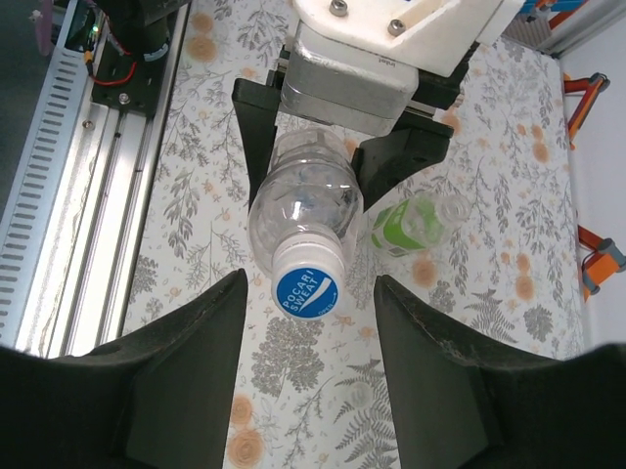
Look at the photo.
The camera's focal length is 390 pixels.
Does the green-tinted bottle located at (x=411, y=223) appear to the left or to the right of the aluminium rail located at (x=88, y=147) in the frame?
Right
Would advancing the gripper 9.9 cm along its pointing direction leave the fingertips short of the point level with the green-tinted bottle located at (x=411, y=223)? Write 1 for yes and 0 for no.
1
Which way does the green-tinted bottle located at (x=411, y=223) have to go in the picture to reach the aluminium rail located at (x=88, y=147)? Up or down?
Up
